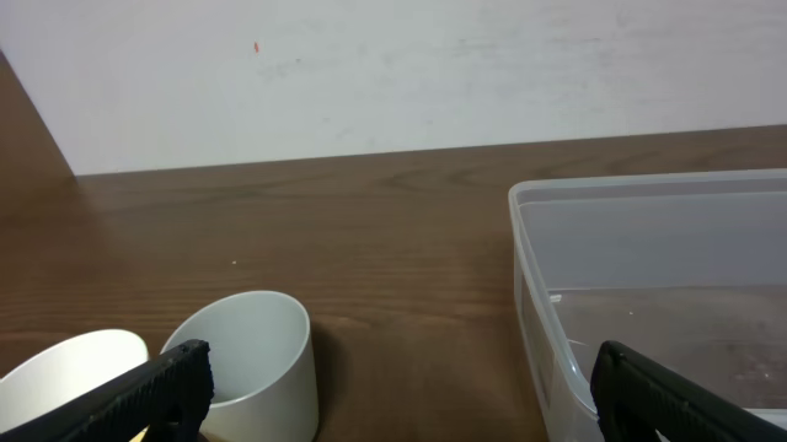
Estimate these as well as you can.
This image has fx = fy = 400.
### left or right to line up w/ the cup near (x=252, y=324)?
My answer: left.

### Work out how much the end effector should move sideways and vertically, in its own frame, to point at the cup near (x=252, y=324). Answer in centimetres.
You'd move 8.9cm left and 9.4cm down.

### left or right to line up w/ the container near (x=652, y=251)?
My answer: right.

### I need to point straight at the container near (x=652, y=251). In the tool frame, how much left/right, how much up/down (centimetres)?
You'd move 19.8cm right and 8.2cm down.

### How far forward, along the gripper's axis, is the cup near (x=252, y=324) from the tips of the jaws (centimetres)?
12.3cm from the fingertips.

